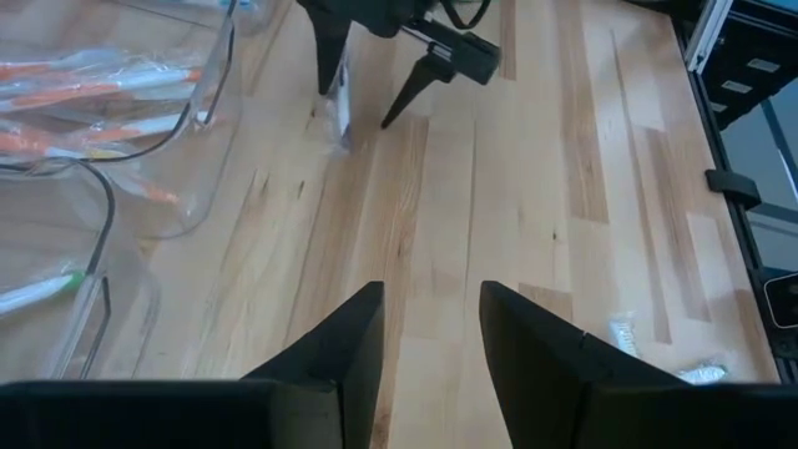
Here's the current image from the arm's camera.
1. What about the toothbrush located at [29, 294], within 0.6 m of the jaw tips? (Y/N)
Y
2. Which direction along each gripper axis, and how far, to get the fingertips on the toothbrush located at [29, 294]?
left by 0.230 m; down by 0.062 m; forward by 0.110 m
